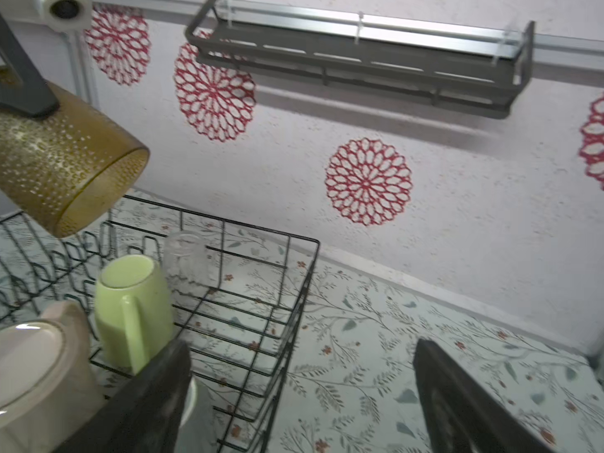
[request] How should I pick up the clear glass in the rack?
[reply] Grip it gently around its sides and lift it straight up, clear of the wires.
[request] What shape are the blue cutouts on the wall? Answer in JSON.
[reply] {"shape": "round, flower-like", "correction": "the wall decorations are red, not blue"}
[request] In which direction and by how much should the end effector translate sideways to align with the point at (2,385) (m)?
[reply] 0.212 meters left
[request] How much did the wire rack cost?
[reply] The photo doesn't show what the rack cost, so I can't tell.
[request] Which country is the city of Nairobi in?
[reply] Nairobi is in Kenya.
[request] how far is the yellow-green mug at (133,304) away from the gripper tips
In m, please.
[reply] Around 0.278 meters
